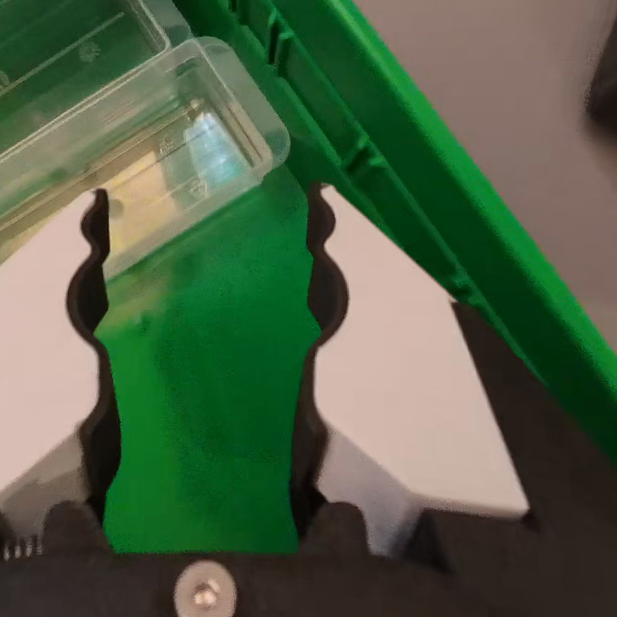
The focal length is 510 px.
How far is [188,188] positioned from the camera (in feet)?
0.697

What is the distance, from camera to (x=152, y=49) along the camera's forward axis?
0.208 metres

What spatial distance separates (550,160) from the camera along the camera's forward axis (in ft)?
0.766

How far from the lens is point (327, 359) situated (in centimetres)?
8.3

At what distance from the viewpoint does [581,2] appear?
0.234 meters

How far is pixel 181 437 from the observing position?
8.52 inches

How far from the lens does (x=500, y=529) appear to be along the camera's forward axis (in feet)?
0.223

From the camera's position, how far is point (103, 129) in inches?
7.49
